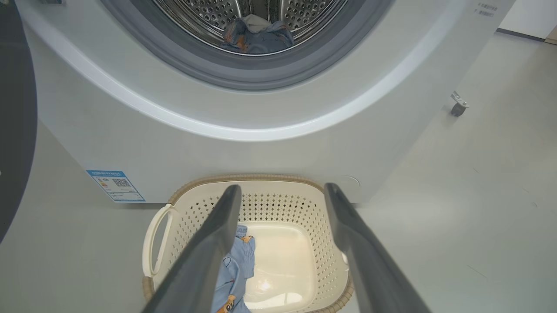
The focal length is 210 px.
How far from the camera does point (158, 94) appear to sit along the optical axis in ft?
0.867

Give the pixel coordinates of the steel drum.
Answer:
(204,12)

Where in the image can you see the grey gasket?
[244, 76]

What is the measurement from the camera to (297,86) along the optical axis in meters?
0.268

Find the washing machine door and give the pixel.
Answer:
(15, 130)

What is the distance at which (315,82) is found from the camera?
0.864ft
